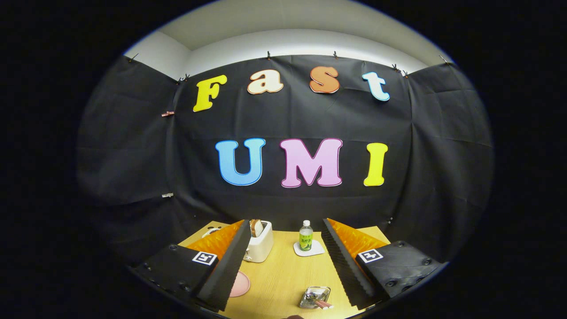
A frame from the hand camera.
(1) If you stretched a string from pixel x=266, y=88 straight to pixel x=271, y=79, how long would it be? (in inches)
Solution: 3.3
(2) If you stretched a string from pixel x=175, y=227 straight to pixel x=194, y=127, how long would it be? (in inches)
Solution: 36.0
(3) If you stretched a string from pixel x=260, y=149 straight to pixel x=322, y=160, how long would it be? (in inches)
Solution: 14.2
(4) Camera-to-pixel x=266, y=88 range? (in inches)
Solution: 31.5
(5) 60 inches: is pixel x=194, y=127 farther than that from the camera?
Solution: No.
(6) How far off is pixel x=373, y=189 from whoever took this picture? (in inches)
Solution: 31.1
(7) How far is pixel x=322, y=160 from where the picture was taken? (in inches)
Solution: 31.4
